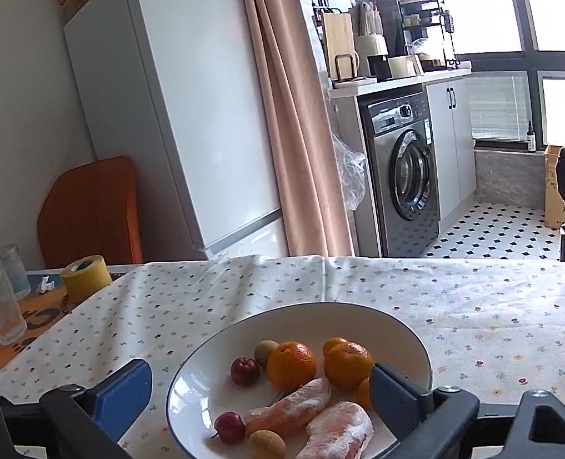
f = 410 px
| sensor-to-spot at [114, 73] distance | 112.6 cm |
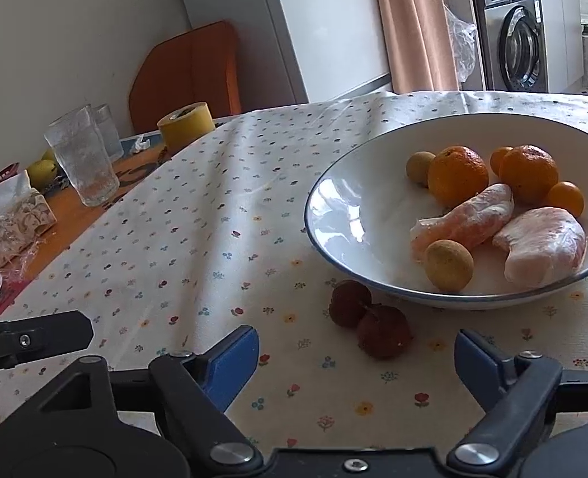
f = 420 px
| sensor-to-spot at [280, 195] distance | 37.2 cm |
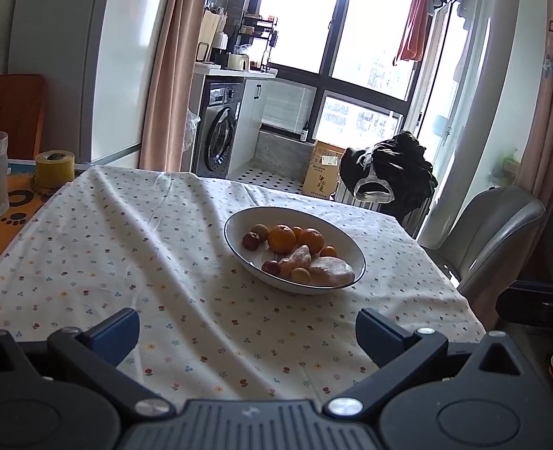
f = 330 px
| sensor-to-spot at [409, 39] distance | 187.4 cm |
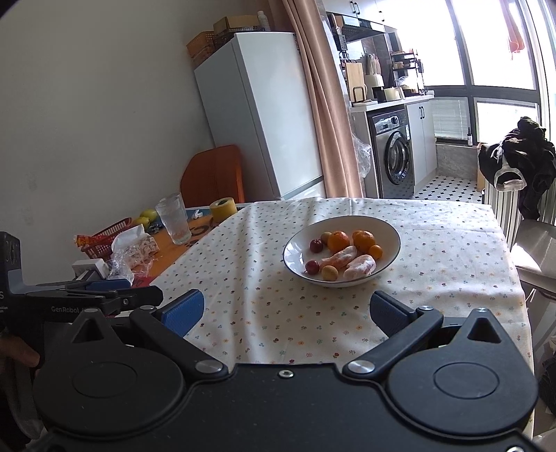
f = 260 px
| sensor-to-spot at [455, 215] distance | 49.4 cm |
